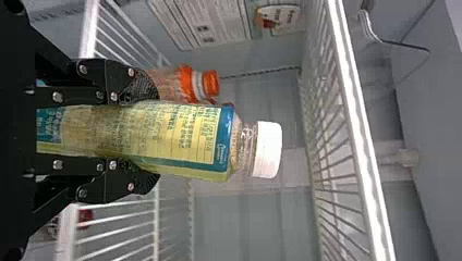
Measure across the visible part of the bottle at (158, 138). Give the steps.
Real size ≈ 4.7 cm
Opposite edges: (156, 172), (161, 101)
Size in the image = √((161 - 156)² + (172 - 101)²) = 71 px
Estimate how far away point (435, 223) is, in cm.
41.8
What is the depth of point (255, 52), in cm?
50.0
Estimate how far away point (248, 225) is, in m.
0.535
